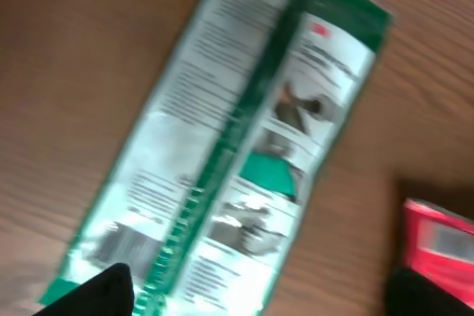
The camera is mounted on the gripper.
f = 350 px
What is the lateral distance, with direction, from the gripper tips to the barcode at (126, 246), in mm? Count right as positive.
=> -85
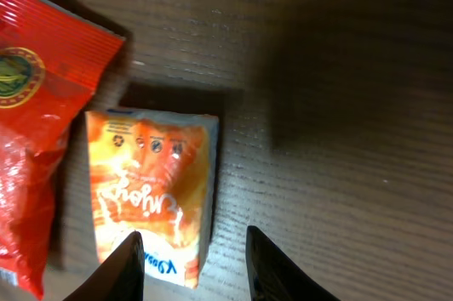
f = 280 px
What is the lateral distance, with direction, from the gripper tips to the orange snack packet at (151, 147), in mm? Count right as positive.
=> -14
